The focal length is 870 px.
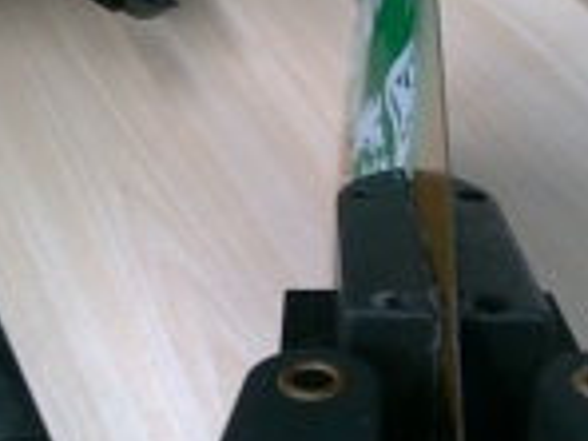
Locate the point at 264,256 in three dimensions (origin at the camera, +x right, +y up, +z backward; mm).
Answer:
(-10, -13, -317)

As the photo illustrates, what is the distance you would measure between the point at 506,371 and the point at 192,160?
274 mm

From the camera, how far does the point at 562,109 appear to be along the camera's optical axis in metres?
0.297

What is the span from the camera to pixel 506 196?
0.962 feet

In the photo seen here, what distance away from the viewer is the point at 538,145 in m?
0.296

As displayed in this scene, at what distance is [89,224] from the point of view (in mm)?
349

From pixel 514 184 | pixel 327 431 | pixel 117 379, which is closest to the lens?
pixel 327 431

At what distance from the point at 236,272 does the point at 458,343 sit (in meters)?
0.243

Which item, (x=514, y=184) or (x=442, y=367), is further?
(x=514, y=184)

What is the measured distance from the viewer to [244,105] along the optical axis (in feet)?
1.129

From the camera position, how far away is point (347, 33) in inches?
13.38

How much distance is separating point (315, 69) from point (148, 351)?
0.125 metres

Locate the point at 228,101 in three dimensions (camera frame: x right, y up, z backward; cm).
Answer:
(-2.6, 4.8, -34.8)

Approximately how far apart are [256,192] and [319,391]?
0.844 ft

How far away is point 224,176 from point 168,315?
57 millimetres

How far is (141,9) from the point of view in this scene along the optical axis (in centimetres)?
33.1

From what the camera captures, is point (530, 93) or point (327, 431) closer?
point (327, 431)

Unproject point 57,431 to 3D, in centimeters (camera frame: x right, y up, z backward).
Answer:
(-8.5, -7.6, -31.9)

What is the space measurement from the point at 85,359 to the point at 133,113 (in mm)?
104

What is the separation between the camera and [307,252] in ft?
1.023

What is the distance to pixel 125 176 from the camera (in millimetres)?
352

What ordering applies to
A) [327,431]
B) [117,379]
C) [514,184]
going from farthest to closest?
[117,379]
[514,184]
[327,431]
